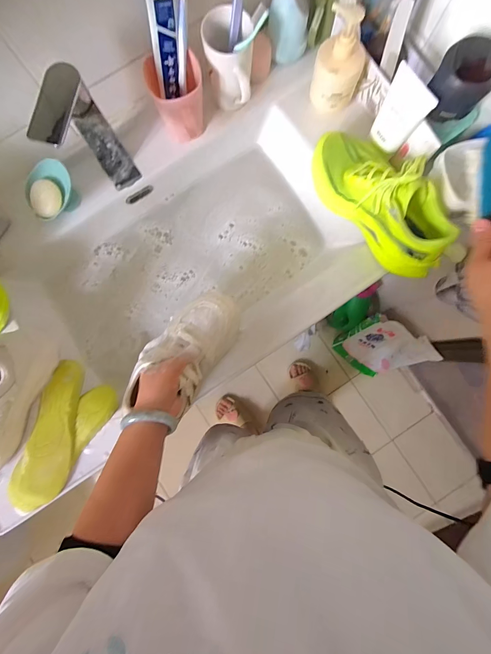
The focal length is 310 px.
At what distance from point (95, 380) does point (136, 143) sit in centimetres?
47.0

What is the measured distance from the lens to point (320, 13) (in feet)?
1.681

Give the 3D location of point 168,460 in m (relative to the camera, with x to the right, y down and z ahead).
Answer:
(-0.308, 0.533, 1.232)

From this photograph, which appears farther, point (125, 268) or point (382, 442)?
point (382, 442)

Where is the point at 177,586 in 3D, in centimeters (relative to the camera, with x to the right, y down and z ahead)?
(-4.7, 18.1, 21.5)

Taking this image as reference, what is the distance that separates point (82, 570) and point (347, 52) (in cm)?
74.4

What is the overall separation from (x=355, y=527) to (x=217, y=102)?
673mm

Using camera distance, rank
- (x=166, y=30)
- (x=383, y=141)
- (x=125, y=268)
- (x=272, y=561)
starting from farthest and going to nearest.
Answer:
(x=125, y=268)
(x=383, y=141)
(x=166, y=30)
(x=272, y=561)

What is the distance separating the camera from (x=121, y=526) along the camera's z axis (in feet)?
1.069

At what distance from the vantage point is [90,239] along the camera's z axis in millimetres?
607

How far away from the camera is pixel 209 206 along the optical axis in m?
0.632

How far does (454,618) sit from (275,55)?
29.52 inches

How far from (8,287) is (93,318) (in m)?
0.153

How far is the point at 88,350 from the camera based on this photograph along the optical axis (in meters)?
0.607

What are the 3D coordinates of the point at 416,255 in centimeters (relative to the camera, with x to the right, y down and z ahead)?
(26.5, -11.1, 47.7)

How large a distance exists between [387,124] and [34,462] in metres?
0.776

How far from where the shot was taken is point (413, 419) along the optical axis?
128.3 cm

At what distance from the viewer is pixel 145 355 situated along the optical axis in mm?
453

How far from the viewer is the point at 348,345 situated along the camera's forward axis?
120.8 cm

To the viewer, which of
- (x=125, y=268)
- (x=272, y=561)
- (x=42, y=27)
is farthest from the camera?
(x=125, y=268)

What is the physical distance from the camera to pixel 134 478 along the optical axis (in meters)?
0.355

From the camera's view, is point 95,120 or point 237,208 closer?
point 95,120

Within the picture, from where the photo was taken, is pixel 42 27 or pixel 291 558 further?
pixel 42 27
